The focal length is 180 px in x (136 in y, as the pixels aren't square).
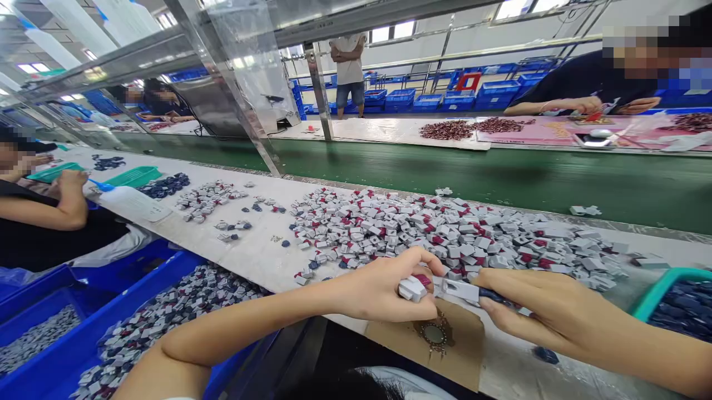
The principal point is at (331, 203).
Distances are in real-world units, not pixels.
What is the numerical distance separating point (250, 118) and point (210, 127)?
108.0cm

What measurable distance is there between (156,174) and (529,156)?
157.3cm

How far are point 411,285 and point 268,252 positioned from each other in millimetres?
362

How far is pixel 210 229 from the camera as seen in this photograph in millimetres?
532

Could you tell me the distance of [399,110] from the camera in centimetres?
308.8

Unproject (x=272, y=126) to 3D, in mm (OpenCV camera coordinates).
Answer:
(-385, -664, 1149)

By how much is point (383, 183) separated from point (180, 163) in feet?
3.673

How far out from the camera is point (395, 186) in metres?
0.564

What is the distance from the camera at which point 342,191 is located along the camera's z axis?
1.799ft

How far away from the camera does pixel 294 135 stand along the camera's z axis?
1090 millimetres

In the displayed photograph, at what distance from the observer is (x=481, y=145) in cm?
69.0

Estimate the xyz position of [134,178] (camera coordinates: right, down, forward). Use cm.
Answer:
(-88.8, -14.5, 79.1)

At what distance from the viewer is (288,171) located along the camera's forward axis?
2.444 feet

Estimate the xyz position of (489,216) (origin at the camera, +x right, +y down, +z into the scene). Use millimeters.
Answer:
(313, 37, 347)

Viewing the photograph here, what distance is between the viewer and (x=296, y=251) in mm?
419

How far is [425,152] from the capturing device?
2.357ft

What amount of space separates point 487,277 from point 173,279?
0.881m
